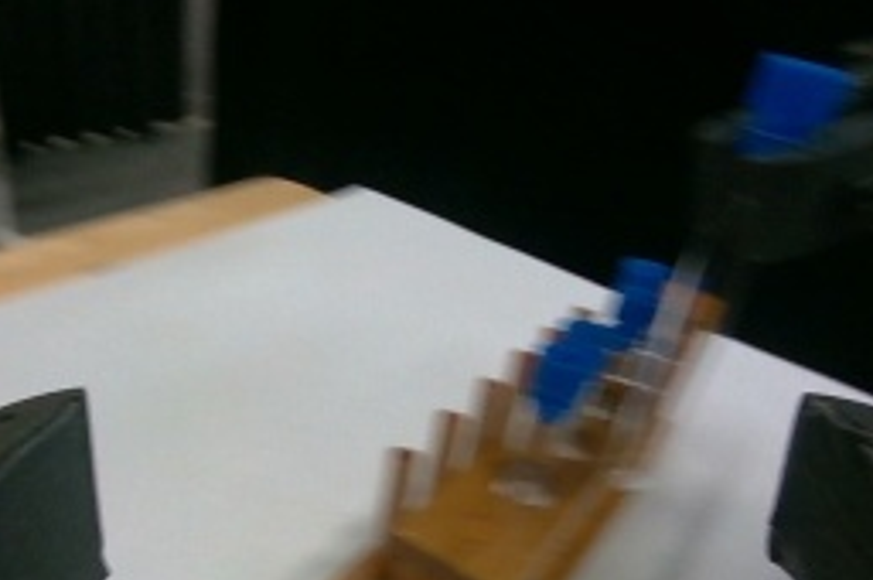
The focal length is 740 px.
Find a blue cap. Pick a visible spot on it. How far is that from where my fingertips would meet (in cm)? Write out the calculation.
Where the fingertips would meet: at (428, 446), depth ~ 11.4 cm
Blue cap: at (799, 90), depth ~ 16.3 cm
Forward = object depth - fingertip depth = 16.3 - 11.4 = 4.9 cm
Right of the fingertips ~ 8.7 cm
Down from the fingertips ~ -7.6 cm
Total distance = sqrt(forward**2 + right**2 + down**2) = sqrt(4.9**2 + 8.7**2 + (-7.6)**2) = 12.5 cm
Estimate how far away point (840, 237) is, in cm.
16.3
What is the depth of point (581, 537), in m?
0.316
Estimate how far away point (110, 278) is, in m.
0.463
